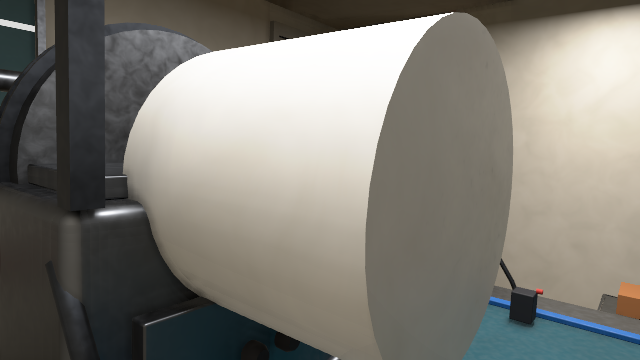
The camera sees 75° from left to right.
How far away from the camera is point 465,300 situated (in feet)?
3.677

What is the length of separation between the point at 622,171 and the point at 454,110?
4709 millimetres

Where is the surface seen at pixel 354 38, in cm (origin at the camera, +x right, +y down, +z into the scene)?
(7.6, -31.2, 91.3)

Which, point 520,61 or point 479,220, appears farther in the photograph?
point 520,61

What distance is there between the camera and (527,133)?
513.4 cm

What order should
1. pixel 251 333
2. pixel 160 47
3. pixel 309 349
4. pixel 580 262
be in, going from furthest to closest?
pixel 580 262
pixel 160 47
pixel 309 349
pixel 251 333

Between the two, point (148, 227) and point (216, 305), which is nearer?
point (148, 227)

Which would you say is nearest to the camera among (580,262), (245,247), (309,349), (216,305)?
(245,247)

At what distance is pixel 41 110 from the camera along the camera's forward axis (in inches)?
56.76

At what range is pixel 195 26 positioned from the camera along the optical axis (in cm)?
480.2

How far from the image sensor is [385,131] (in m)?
0.710

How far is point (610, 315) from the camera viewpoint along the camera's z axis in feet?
10.949

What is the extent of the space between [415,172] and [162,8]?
4506 millimetres

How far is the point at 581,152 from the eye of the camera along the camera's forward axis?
4.786 metres

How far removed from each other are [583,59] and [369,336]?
204.97 inches

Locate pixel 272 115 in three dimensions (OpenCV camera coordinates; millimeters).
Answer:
(-100, -136, 872)

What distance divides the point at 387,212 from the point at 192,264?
592 mm

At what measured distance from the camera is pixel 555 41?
490.1 cm

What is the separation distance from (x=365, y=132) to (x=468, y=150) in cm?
43.2

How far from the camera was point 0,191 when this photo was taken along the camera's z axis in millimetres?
1345

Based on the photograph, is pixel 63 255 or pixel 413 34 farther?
pixel 63 255

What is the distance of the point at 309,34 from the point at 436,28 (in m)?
5.706

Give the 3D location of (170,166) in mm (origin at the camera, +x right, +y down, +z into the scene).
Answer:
(-381, -34, 1056)
